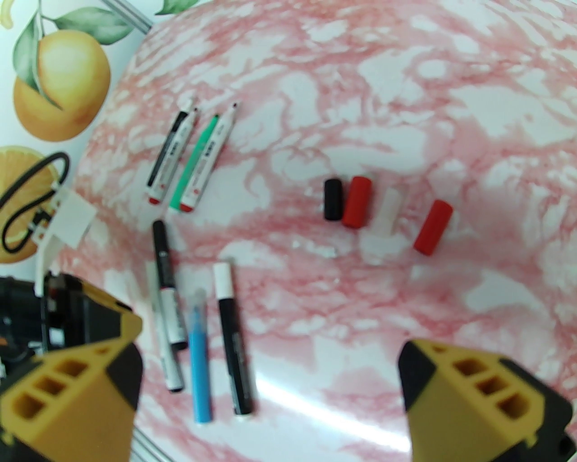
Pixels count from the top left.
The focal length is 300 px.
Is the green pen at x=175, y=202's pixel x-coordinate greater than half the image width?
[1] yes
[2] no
[2]
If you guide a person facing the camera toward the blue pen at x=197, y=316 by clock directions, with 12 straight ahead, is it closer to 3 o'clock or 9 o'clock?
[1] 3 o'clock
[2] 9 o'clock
[1]
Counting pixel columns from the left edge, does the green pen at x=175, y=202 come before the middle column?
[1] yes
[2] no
[1]
